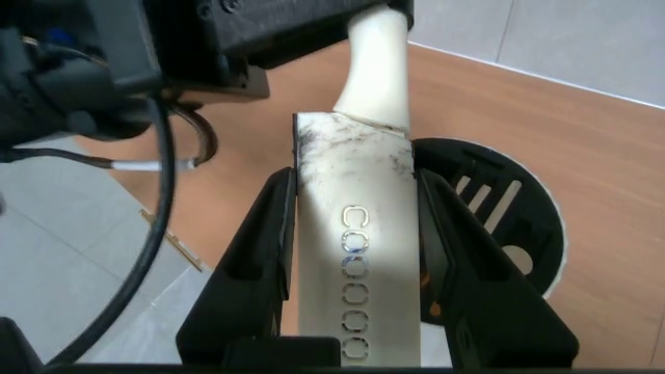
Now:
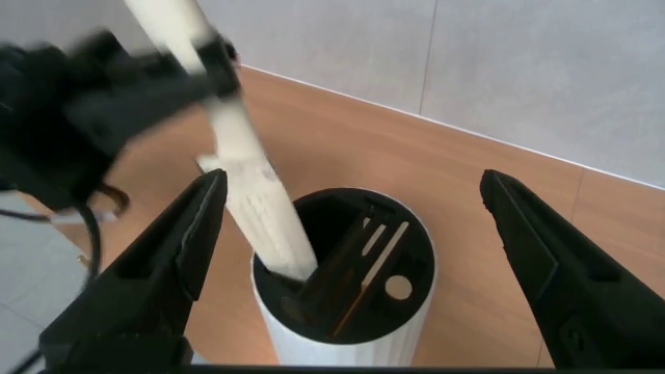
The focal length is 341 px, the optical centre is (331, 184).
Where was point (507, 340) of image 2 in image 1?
[612, 324]
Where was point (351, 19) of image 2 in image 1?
out of view
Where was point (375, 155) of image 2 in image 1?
[445, 109]
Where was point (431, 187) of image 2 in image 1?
[513, 145]
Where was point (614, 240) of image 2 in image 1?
out of view
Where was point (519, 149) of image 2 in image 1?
[622, 101]
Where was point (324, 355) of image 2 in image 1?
[427, 337]
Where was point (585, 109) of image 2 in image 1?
out of view
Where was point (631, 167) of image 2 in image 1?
out of view
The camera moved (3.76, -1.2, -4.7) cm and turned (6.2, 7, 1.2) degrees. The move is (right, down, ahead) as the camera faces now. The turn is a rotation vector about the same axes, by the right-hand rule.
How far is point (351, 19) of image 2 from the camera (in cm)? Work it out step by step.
In image 1: out of view, so can't triangulate
Estimated depth ~ 72.3 cm
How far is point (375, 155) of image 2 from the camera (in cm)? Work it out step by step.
In image 1: (445, 109)
Lens distortion: small
With the camera's turn undone = (445, 109) rotated by (-6.2, -7, -1.2) degrees = (398, 147)
Disparity in x = 398 - 375 = 23 px
Pixels from centre = 398 - 331 = 67 px
Depth = (focal length * move right - pixels from centre * move ahead) / disparity = (341 * 3.76 - 67 * (-4.7)) / 23 = (1282.16 - (-314.9)) / 23 = 1597.06 / 23 = 69.4 cm
